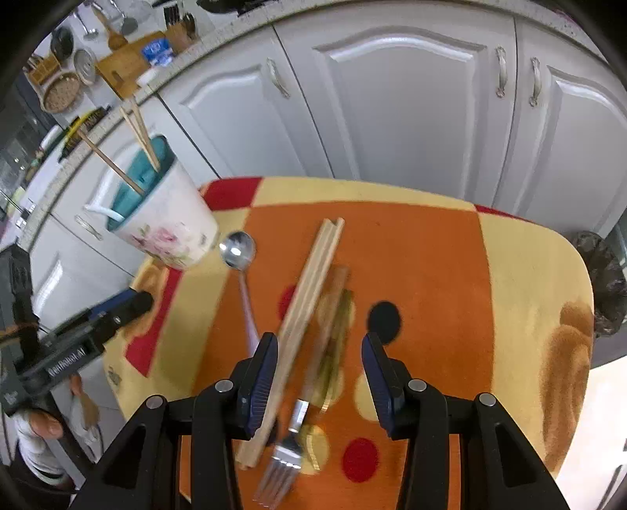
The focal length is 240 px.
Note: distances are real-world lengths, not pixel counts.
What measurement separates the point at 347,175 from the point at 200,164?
515 millimetres

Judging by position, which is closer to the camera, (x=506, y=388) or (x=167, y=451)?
(x=167, y=451)

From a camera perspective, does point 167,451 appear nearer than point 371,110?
Yes

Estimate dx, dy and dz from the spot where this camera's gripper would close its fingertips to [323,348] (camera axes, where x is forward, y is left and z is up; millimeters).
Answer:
(51, -5, -17)

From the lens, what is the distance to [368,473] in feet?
0.414

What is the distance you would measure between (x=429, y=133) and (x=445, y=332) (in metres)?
0.448

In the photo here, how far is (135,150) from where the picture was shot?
0.476 metres

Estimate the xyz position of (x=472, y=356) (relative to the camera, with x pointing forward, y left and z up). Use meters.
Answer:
(0.143, -0.114, -0.057)

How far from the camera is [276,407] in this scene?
0.167 metres

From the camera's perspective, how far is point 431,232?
0.199m

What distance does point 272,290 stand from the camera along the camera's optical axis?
0.224m

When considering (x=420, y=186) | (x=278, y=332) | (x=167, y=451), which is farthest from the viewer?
(x=420, y=186)

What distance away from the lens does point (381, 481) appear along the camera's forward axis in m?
0.120

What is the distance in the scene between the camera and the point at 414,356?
0.158 metres

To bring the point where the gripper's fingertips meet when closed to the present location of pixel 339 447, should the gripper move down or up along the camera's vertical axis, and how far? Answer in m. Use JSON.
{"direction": "down", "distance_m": 0.085}

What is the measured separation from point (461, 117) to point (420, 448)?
529mm

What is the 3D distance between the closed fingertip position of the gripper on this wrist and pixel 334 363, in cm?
5.4

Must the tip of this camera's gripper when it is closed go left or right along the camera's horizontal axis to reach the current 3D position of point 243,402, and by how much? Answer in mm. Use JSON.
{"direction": "left", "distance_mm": 26}

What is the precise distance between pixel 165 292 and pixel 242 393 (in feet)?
0.887

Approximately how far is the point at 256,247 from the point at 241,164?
593 millimetres

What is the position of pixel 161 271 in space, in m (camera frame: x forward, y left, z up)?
(0.306, 0.230, 0.011)

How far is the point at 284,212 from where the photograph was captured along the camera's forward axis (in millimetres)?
269

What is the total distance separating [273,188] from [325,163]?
36.6cm

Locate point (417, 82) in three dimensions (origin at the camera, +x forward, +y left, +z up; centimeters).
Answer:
(30.8, -19.0, 36.4)

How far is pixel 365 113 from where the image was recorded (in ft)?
1.386

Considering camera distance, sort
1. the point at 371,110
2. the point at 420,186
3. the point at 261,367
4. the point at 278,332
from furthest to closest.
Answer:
1. the point at 420,186
2. the point at 371,110
3. the point at 278,332
4. the point at 261,367
